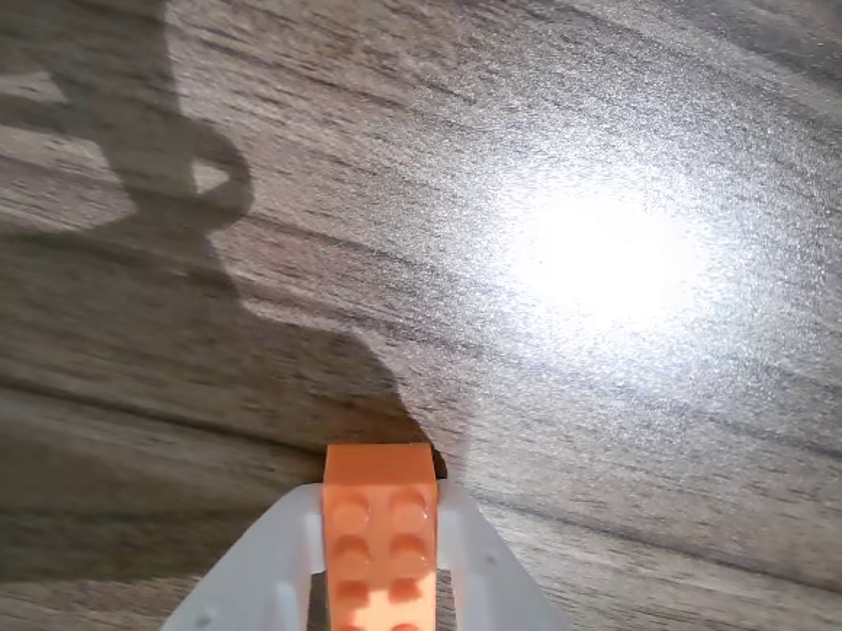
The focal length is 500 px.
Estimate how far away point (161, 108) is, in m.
0.08
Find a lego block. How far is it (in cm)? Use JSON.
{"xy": [378, 486], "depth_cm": 8.9}
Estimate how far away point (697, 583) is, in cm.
11.2
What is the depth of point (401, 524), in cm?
8.9
